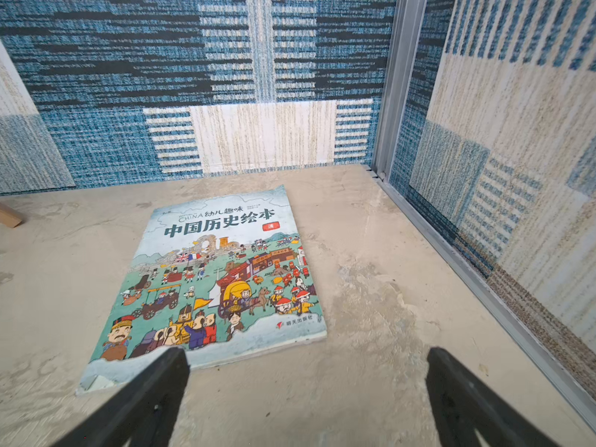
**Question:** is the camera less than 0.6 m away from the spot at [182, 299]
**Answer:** Yep.

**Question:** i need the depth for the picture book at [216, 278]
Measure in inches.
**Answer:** Looks like 10.6 in.

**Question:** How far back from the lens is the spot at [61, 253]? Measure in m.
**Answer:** Roughly 0.309 m from the viewpoint.

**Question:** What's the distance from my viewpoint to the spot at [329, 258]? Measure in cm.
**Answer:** It's 29.9 cm away.

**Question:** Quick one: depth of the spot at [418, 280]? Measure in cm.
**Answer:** 27.0 cm.

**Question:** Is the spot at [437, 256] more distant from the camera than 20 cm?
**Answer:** Yep.

